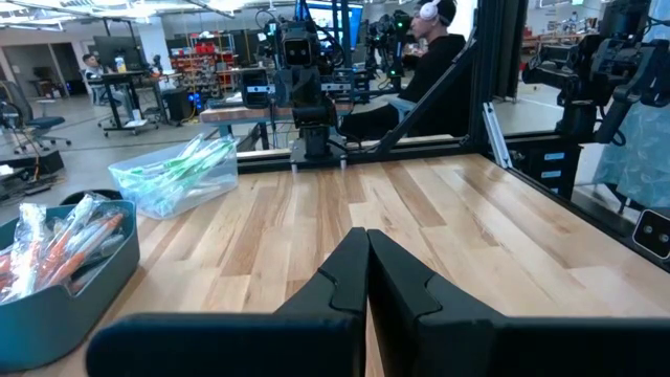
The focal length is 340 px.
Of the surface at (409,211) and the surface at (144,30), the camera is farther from the surface at (144,30).
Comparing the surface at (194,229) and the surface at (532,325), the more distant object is the surface at (194,229).
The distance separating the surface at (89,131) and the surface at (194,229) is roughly 6172 millimeters.
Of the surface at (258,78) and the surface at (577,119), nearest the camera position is the surface at (258,78).
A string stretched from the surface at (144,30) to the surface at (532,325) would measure 5915 millimeters.
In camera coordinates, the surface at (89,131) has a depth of 5362 millimeters.
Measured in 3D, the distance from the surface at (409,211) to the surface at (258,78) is 371 millimeters.
